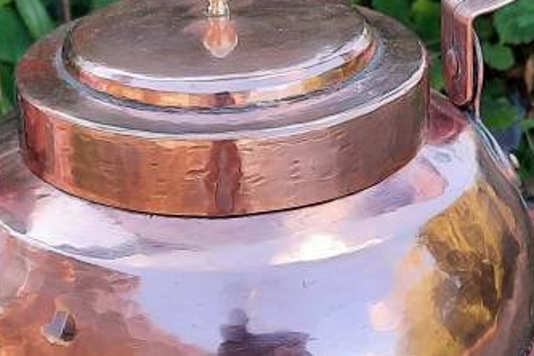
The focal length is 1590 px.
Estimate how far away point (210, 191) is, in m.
0.592
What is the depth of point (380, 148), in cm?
61.4
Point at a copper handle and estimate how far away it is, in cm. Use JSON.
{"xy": [453, 4], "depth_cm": 71.3}
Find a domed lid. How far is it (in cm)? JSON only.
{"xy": [222, 100], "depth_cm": 59.8}
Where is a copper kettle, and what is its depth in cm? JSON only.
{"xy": [178, 249], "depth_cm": 59.3}
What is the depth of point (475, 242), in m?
0.633
